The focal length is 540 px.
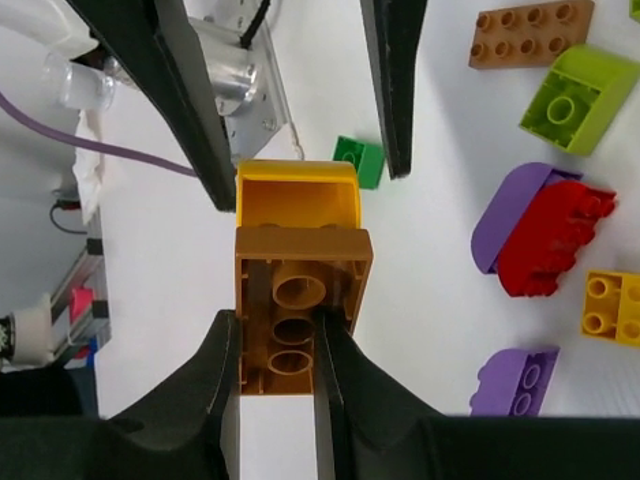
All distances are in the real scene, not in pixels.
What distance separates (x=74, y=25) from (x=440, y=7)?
0.868 ft

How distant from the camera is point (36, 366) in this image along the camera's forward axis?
101.9 centimetres

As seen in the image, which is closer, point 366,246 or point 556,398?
point 366,246

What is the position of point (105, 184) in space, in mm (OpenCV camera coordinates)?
(-359, -92, 880)

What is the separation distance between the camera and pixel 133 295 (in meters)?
0.755

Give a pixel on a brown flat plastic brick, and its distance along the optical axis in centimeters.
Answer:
[300,281], 13.5 centimeters

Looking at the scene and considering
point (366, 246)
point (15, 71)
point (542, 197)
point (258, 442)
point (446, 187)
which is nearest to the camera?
point (366, 246)

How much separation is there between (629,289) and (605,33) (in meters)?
0.129

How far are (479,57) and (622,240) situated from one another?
129 millimetres

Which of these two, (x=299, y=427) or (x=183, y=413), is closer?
(x=183, y=413)

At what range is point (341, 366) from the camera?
4.01 inches

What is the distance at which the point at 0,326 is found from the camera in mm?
1006

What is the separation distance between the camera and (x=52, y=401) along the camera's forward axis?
0.978m

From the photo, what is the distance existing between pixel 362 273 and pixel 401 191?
0.824 ft

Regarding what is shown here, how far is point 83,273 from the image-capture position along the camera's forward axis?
2.972ft

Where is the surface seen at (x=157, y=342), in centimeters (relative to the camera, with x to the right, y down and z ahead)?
(-20.9, 13.3, 67.8)

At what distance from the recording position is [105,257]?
0.861m

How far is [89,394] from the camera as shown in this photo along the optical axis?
0.995 metres
